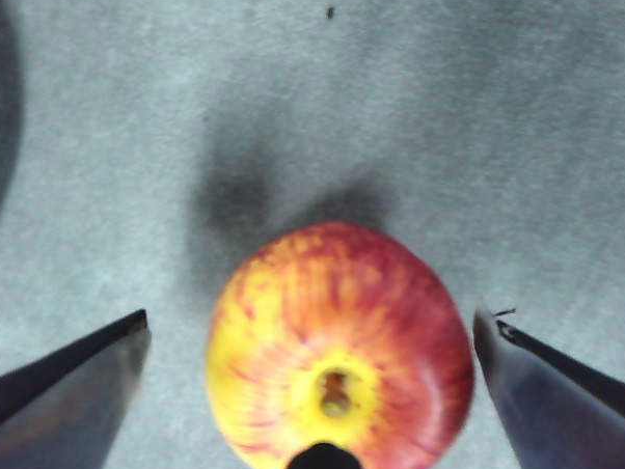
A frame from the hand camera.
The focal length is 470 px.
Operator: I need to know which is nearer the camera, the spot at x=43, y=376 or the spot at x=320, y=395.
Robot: the spot at x=43, y=376
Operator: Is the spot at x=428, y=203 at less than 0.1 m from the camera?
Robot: no
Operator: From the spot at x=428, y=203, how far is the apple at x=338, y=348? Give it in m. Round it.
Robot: approximately 0.08 m
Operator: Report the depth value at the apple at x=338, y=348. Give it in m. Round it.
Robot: approximately 0.11 m
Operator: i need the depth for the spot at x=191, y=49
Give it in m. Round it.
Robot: approximately 0.16 m
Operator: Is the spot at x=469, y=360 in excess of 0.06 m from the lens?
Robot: yes
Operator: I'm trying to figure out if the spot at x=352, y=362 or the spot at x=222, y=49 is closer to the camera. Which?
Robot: the spot at x=352, y=362
